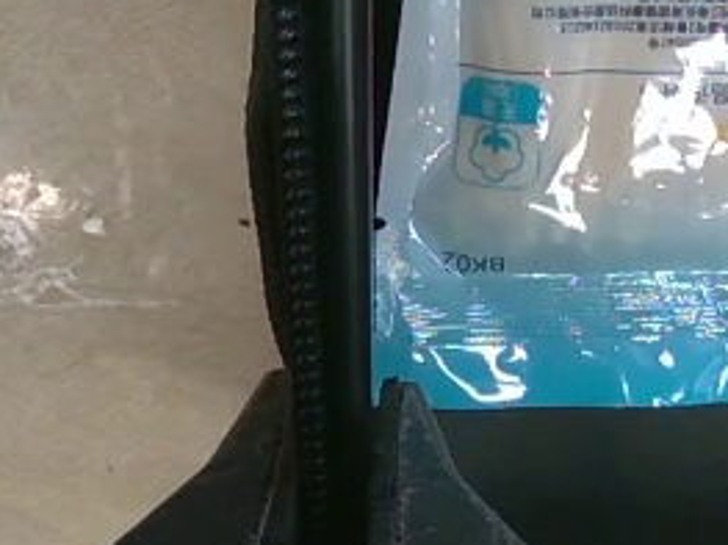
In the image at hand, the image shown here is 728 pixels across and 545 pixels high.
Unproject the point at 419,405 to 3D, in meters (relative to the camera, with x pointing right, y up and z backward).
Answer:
(0.007, -0.016, -0.132)

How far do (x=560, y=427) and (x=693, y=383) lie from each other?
0.024 meters

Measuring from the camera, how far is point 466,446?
0.184 metres

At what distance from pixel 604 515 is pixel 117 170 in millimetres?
103

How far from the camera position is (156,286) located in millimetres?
188

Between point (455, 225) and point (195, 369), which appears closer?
point (455, 225)

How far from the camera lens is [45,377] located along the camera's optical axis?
0.627 ft

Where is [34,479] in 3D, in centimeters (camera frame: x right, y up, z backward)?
(-5.8, -3.7, -19.6)

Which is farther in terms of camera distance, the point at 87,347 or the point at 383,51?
the point at 87,347

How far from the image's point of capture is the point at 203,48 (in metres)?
0.178

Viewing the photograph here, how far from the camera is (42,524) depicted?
0.199 m

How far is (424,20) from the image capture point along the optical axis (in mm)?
160

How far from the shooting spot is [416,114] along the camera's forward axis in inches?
6.48

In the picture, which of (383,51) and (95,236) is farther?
(95,236)

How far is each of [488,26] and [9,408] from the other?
106mm

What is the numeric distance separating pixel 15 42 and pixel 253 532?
0.112 m

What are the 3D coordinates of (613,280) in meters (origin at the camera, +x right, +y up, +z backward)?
(0.040, -0.001, -0.171)

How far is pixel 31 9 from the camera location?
17.4cm

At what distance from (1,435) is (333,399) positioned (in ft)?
0.312

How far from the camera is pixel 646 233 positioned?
0.168 m

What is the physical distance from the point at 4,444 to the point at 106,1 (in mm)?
79
